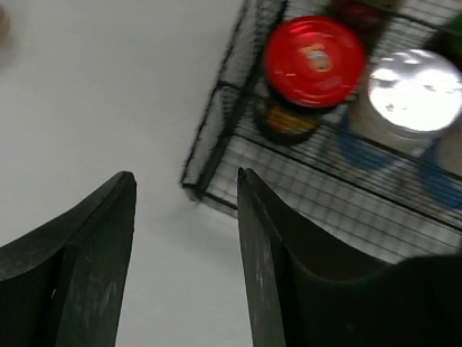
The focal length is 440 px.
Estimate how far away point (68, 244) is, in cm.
8.5
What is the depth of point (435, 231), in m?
0.41
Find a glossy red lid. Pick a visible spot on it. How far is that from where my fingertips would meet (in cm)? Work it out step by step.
Where the fingertips would meet: at (185, 179), depth ~ 14.9 cm
Glossy red lid: at (314, 57), depth ~ 29.7 cm
Ahead = object depth - fingertip depth = 29.7 - 14.9 = 14.8 cm
Right of the fingertips ~ 8.1 cm
Down from the fingertips ~ -6.2 cm
Distance = sqrt(ahead**2 + right**2 + down**2) = sqrt(14.8**2 + 8.1**2 + (-6.2)**2) = 18.0 cm
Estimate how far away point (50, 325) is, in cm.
6.5
